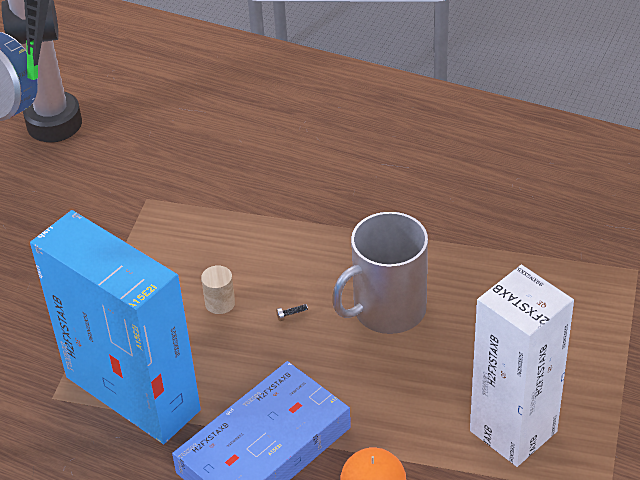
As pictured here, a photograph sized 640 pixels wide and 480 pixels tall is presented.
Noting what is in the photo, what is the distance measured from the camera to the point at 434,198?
176.1cm

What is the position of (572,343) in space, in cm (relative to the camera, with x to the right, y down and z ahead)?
(28.3, 11.6, 158.8)

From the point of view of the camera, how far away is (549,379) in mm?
1413

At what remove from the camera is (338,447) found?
150.1 centimetres

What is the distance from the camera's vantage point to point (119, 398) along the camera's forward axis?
4.980 feet

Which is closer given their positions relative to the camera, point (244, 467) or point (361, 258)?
point (244, 467)

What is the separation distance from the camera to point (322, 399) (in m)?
1.501

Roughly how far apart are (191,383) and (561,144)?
2.015 feet

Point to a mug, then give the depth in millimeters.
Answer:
(387, 286), 1552 millimeters

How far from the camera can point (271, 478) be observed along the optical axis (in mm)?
1443

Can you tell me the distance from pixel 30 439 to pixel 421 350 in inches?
17.35

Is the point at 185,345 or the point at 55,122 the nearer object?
the point at 185,345

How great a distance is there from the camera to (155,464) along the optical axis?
1.497 m

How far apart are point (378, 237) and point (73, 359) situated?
0.367 m

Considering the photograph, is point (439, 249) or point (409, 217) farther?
point (439, 249)

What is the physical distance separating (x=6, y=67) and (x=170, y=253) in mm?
408

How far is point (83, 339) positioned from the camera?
1.487m

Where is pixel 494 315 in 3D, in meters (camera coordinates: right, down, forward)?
(0.167, 0.072, 1.351)
